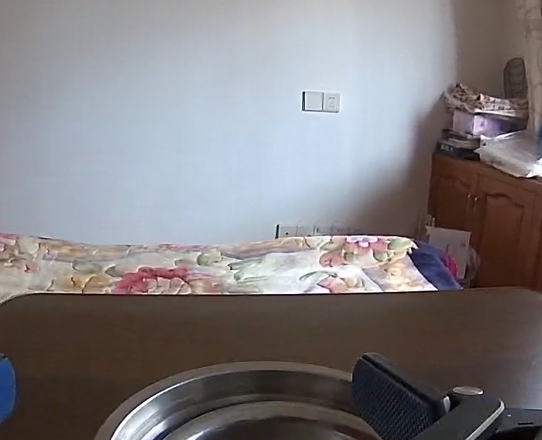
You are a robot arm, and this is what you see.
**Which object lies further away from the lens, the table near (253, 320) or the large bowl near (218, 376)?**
The table, I'd say.

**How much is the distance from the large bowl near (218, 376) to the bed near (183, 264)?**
Roughly 1.17 metres in a straight line.

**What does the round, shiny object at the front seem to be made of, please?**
Shiny metal, perhaps stainless steel.

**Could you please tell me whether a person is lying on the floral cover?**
No, nobody is lying on the floral cover.

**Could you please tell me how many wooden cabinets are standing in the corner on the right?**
There is one wooden cabinet in the corner on the right.

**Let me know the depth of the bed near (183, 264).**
1.43 metres.

